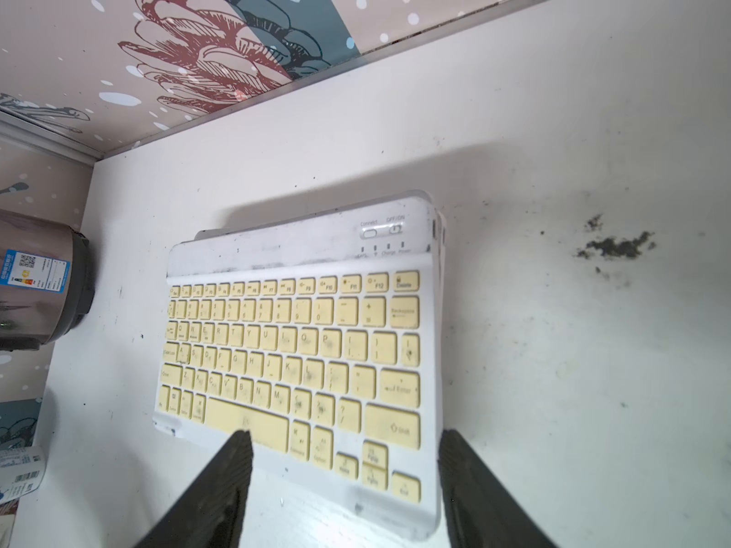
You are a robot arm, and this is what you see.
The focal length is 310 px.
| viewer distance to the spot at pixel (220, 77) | 340 mm. |
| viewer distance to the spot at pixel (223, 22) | 274 mm. |
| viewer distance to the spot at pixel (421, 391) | 151 mm. |
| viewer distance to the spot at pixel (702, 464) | 135 mm. |
